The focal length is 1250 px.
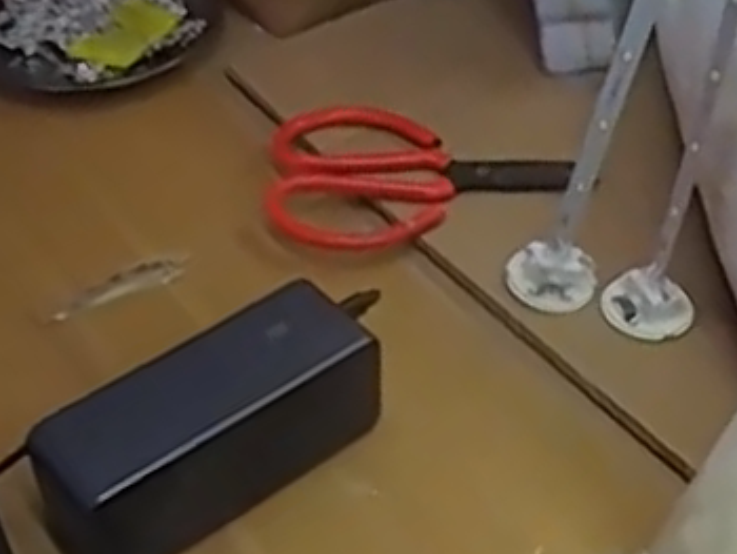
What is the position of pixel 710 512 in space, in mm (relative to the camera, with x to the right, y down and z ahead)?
(107, 74, 391)

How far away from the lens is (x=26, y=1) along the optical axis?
745 mm

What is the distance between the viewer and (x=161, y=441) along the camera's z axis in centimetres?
43.3

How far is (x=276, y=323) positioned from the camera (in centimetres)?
48.1

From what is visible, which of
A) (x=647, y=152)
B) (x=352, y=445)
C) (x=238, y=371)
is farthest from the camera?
(x=647, y=152)

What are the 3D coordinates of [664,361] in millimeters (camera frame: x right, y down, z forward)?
(129, 37, 544)

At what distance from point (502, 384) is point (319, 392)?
0.320 ft

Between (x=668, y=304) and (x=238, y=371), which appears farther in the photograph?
(x=668, y=304)

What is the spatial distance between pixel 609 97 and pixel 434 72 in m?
0.221

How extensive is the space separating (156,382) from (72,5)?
362 millimetres

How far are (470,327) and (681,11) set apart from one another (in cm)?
19.5

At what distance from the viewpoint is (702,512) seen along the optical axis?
0.393 m

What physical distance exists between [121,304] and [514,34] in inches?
10.83

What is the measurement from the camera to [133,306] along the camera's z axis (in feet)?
1.909

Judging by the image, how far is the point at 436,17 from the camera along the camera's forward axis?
724 millimetres

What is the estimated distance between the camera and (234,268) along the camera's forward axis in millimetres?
595

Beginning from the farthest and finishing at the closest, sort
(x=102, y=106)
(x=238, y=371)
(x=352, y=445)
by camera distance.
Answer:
1. (x=102, y=106)
2. (x=352, y=445)
3. (x=238, y=371)

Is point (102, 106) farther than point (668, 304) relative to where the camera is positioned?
Yes

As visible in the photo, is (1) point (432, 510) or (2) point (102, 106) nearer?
(1) point (432, 510)

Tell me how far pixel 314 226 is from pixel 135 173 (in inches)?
6.71

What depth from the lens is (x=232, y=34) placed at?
28.49 inches

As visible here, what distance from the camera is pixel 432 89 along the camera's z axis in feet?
2.300

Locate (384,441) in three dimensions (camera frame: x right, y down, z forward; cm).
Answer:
(0.6, 6.7, 50.8)
